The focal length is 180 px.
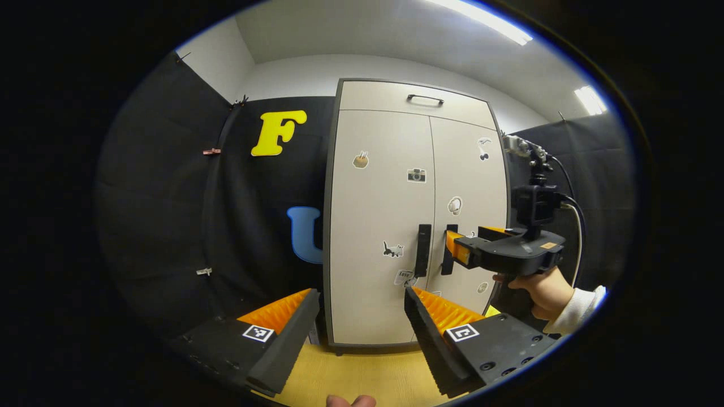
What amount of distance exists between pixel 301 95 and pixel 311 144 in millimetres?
453

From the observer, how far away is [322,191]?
837 mm

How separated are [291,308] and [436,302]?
10.9 centimetres

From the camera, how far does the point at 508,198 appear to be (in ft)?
1.422

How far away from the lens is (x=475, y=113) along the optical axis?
1.471 ft

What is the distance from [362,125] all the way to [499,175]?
0.436 meters

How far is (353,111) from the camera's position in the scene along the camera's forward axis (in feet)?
1.444

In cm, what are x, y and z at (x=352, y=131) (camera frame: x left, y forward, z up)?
(3.6, 43.6, 22.0)

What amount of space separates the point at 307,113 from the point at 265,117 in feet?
0.839

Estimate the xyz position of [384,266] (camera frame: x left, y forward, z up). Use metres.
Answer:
(-0.045, 0.427, -0.165)

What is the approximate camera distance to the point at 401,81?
45.3cm

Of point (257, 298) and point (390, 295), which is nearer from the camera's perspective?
point (390, 295)

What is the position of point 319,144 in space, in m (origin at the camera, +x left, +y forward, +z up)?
(0.232, 0.845, 0.355)

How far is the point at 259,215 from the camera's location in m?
0.797

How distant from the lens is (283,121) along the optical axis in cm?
83.0

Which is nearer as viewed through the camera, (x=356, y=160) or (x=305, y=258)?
(x=356, y=160)

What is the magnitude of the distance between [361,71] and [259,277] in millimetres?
1612

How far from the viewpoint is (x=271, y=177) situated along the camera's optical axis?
31.90 inches

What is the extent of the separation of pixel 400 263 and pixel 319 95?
110.5cm

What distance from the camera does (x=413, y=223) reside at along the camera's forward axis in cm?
43.1

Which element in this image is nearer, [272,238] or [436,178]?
[436,178]
